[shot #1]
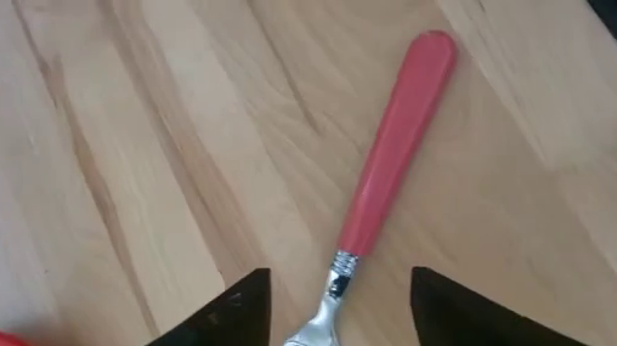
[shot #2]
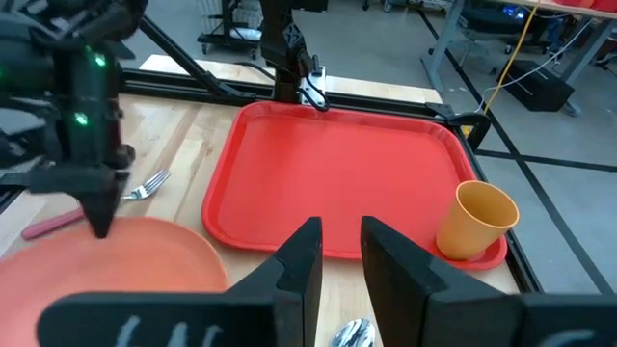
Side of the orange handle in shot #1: right.
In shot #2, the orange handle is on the left.
